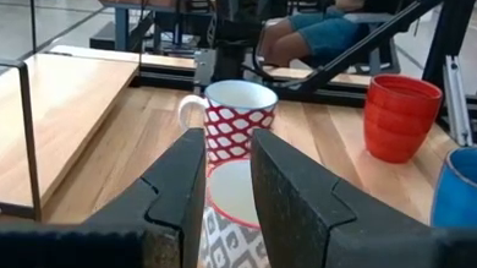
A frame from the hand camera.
Operator: To crop the red-patterned mug at column 240, row 118 out of the photo while keeping the red-rimmed mug at column 235, row 258, which edge should you trim from: bottom or top?
Robot: top
Operator: First claim: the red-rimmed mug at column 235, row 258 is nearer the camera than the red-patterned mug at column 240, row 118. Second claim: the red-patterned mug at column 240, row 118 is nearer the camera than the red-rimmed mug at column 235, row 258. Which is false, the second claim or the first claim?
Robot: the second claim
Operator: If both were the same real size, which would look bigger in the photo: the red-rimmed mug at column 235, row 258 or the handle at column 191, row 99?
Robot: the red-rimmed mug
